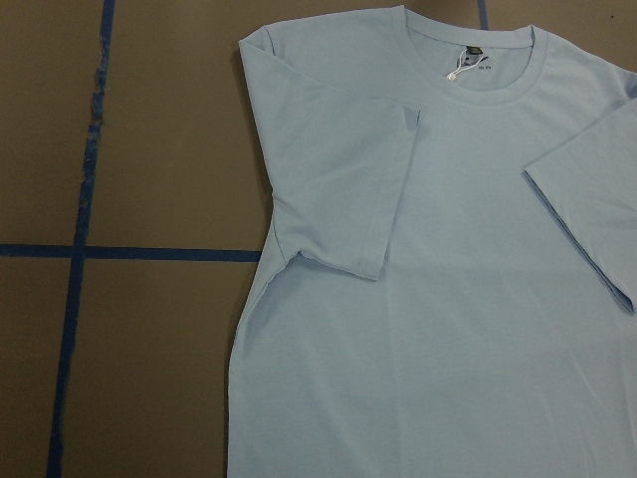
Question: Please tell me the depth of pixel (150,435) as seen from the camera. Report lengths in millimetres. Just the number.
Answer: 345

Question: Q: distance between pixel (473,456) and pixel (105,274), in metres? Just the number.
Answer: 0.339

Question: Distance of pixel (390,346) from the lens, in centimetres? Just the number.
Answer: 40.0

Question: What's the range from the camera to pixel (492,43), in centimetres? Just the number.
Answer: 52.0

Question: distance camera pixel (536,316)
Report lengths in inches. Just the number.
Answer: 17.2

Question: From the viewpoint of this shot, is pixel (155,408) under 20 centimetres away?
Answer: No.

